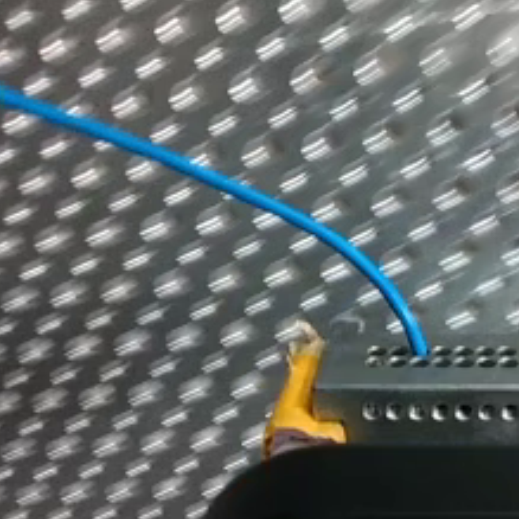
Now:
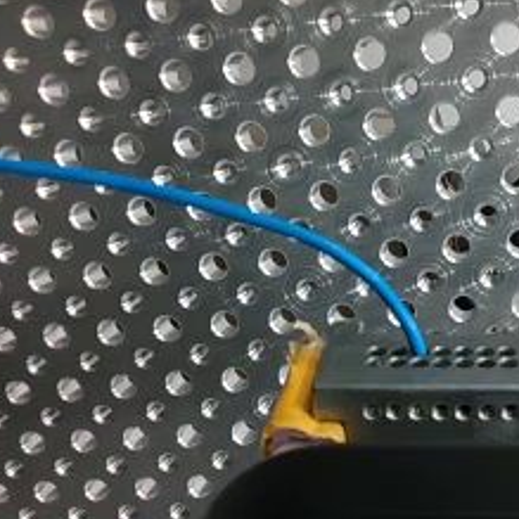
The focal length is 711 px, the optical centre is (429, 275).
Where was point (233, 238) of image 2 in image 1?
[338, 113]
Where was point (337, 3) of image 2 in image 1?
out of view
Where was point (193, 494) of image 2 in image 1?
hidden
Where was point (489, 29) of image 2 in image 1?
out of view
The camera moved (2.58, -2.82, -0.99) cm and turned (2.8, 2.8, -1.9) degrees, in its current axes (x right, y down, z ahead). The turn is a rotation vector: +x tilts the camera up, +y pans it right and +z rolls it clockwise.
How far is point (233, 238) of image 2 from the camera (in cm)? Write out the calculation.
Match in image 1: (338, 113)
Lens distortion: small
Corrected for the turn = (338, 113) rotated by (-2.8, -2.8, 1.9) degrees = (308, 145)
Parallax in y = 145 − 238 = -93 px
Pixels from centre = 145 − 275 = -130 px
Depth = (focal length × move down − pixels from centre × move ahead) ÷ parallax = (711 × (-2.82) − (-130) × (-0.99)) ÷ (-93) = (-2005.02 − 128.7) ÷ (-93) = -2133.72 ÷ (-93) = 22.9 cm
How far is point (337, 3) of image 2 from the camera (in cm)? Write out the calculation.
Match in image 1: out of view, so can't triangulate
Depth ≈ 20.7 cm
